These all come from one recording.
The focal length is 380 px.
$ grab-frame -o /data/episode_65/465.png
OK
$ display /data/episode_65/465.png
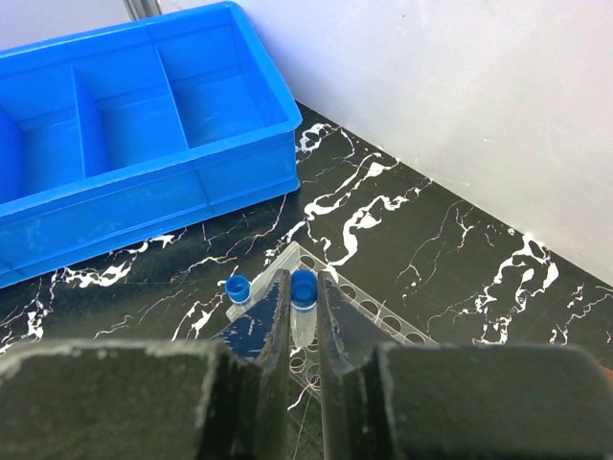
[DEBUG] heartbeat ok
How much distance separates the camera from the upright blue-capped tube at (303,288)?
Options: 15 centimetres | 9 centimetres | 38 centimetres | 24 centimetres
15 centimetres

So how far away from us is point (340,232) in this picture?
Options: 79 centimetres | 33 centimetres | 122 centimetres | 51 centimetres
33 centimetres

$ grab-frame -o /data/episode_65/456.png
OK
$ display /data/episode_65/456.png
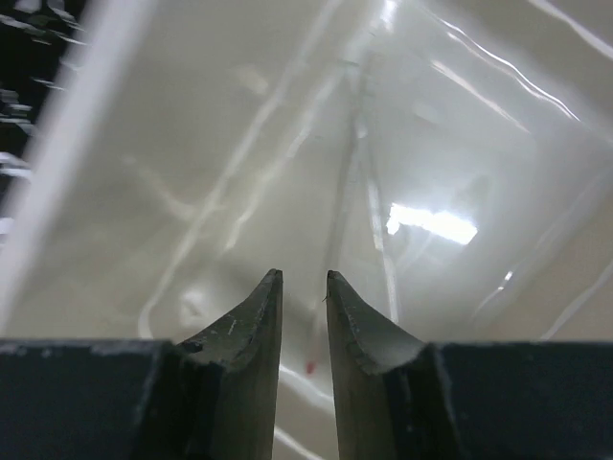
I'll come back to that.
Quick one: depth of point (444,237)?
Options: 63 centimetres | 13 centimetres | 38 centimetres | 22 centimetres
22 centimetres

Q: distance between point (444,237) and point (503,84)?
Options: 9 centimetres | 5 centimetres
9 centimetres

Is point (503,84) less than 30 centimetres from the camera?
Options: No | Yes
Yes

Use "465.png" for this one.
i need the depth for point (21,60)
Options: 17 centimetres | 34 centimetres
34 centimetres

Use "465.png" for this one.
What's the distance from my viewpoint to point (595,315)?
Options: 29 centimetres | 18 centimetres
29 centimetres

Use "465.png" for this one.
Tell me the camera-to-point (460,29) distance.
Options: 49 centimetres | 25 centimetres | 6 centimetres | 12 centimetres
25 centimetres

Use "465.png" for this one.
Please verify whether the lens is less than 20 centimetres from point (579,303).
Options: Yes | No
No

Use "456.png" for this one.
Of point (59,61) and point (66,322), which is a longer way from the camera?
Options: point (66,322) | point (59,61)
point (66,322)

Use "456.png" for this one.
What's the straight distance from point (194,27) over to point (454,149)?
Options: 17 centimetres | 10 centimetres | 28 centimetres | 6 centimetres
17 centimetres

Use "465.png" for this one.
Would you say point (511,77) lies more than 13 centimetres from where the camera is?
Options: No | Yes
Yes

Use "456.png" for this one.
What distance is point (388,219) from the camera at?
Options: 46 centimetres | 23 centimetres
23 centimetres

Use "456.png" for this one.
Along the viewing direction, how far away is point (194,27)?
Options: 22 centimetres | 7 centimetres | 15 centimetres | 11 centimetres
22 centimetres

